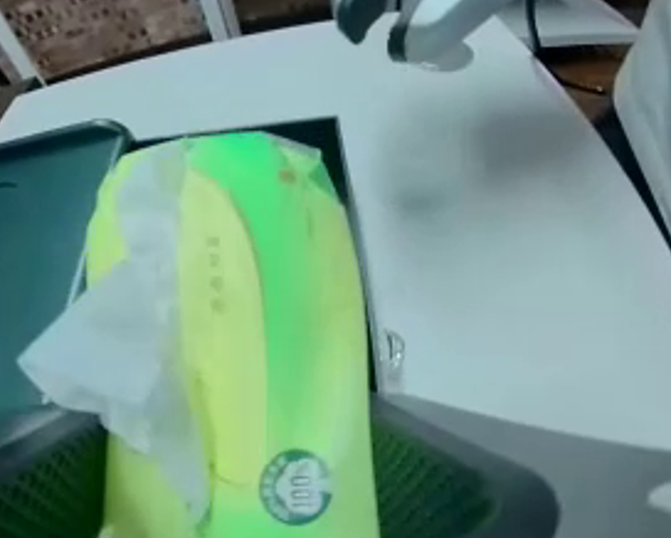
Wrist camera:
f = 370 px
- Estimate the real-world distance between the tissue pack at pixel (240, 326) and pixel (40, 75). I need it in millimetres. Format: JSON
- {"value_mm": 2546}
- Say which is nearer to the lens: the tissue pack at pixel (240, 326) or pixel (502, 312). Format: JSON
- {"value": "tissue pack at pixel (240, 326)"}
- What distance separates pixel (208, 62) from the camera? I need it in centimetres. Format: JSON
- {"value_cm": 33.4}
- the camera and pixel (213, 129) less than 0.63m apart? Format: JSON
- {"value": true}
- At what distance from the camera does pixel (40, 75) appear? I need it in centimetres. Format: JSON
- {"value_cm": 156.7}
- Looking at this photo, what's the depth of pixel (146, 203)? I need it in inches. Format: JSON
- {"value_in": 3.5}
